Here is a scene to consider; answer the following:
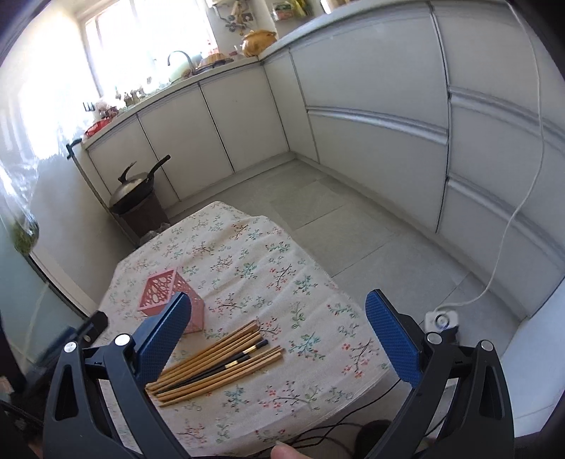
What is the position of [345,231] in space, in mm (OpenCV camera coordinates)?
(256, -8, 814)

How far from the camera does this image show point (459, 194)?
1.327 feet

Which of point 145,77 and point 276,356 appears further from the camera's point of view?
point 145,77

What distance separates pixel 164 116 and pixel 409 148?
1.224 metres

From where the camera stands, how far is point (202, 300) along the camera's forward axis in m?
0.389

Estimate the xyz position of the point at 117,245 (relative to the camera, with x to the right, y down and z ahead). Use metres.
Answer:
(-0.908, 0.068, 0.976)

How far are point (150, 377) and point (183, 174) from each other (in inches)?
53.56

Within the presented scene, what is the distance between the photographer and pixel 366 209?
2.861 feet

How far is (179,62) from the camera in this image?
3.550 feet

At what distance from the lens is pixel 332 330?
28.5 cm

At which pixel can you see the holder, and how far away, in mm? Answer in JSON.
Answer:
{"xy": [161, 295], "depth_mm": 350}

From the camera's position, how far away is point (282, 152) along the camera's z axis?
1415 mm

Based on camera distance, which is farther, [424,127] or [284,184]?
[284,184]

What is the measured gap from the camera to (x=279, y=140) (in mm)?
1356

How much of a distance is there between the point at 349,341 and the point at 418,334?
22.8cm

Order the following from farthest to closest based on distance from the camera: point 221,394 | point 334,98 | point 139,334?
point 334,98, point 221,394, point 139,334

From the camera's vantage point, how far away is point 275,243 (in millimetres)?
466

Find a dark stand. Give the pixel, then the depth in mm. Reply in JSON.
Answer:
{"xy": [144, 218], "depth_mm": 1005}

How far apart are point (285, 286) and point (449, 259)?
0.583m
